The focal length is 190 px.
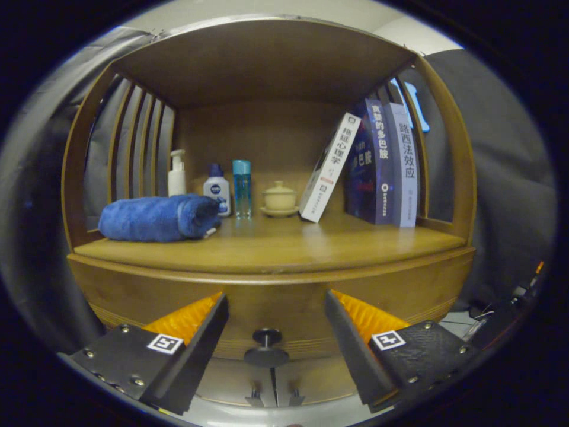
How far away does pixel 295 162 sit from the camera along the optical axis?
49.0cm

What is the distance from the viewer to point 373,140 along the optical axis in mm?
286

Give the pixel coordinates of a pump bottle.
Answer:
(176,172)

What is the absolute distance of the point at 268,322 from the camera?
0.141 m

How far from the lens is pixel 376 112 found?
277 mm

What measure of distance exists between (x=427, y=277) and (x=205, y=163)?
1.751 feet

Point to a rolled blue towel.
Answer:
[158,218]

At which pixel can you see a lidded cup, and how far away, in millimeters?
[280,198], 384 millimeters

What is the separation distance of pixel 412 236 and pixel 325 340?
18.2 cm

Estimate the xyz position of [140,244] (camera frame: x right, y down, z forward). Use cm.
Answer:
(-18.2, 4.3, 19.3)

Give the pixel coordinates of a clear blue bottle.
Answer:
(242,188)

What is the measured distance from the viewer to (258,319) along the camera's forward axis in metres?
0.140

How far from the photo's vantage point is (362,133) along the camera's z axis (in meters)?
0.322

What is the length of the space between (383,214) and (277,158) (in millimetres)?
310

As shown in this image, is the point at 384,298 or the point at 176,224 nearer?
the point at 384,298

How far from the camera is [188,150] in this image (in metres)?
0.464

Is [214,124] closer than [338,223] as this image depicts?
No

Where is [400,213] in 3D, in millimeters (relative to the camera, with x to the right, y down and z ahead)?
(190, -3, 276)

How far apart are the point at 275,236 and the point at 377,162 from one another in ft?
0.713

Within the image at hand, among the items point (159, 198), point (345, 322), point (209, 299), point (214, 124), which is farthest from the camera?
point (214, 124)

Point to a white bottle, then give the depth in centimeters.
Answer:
(217, 190), 41.0 centimeters

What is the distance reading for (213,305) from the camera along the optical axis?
115 mm
